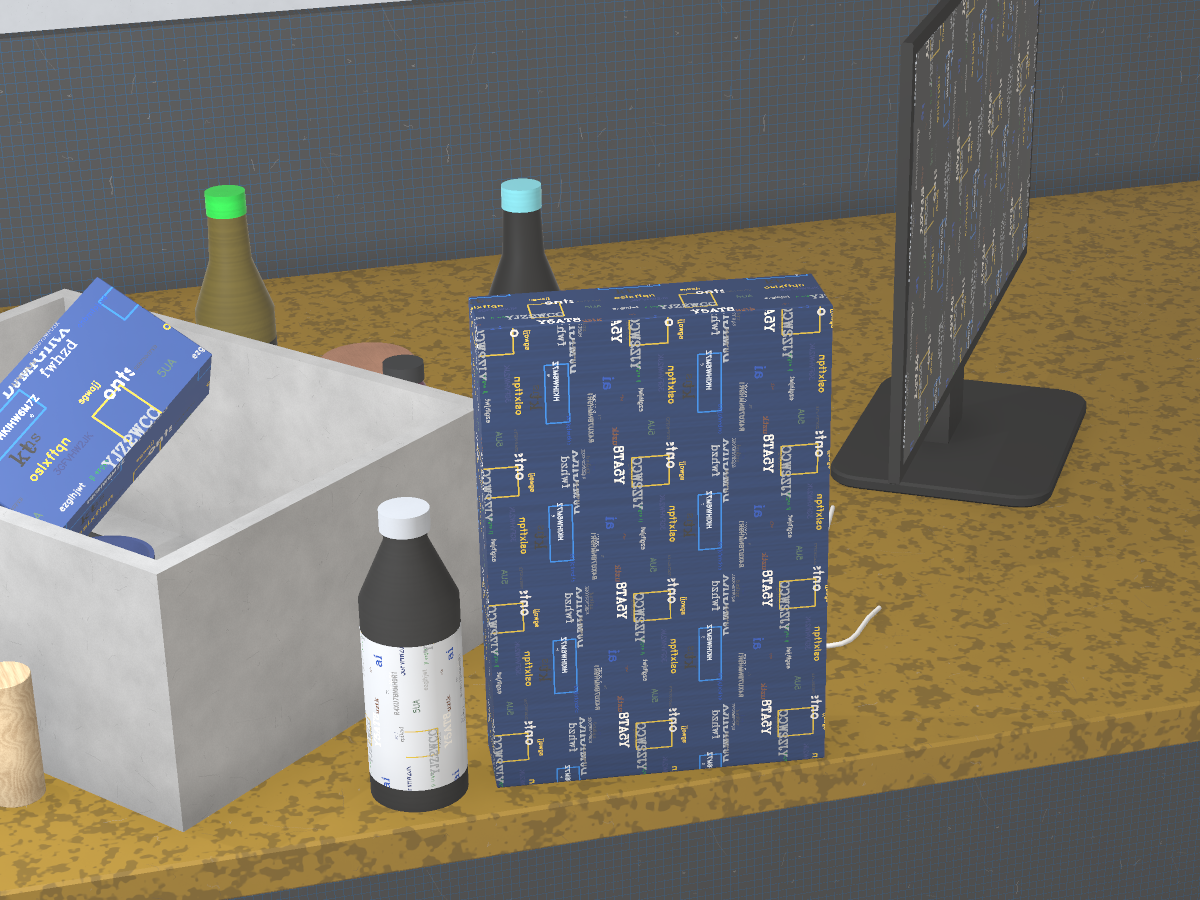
Looking through the camera, the monitor near (961, 272) is about 1.8 m away.
The range from the camera to the box near (653, 525) is 1.4 m.
The camera is separated from the bottle near (412, 667) by 1.4 m.
distance from the monitor near (961, 272) to the bottle near (412, 667) is roughly 0.6 m
